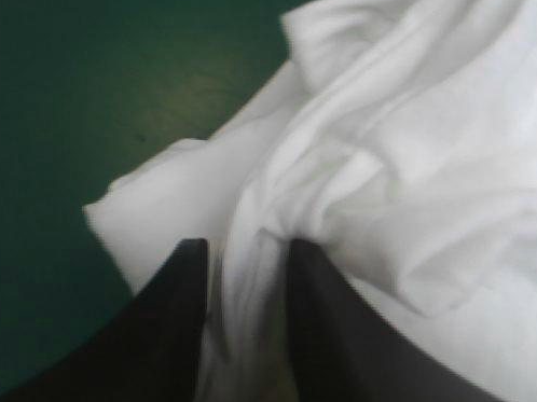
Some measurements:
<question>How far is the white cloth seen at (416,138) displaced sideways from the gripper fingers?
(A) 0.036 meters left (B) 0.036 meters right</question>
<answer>(B)</answer>
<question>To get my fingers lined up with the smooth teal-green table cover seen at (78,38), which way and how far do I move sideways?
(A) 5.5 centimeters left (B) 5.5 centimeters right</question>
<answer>(A)</answer>
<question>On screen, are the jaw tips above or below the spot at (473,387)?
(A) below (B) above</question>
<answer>(B)</answer>
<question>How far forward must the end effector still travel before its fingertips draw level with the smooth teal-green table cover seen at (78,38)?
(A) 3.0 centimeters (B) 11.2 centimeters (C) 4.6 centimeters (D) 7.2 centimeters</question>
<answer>(D)</answer>
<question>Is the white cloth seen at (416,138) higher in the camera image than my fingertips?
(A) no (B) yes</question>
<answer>(B)</answer>
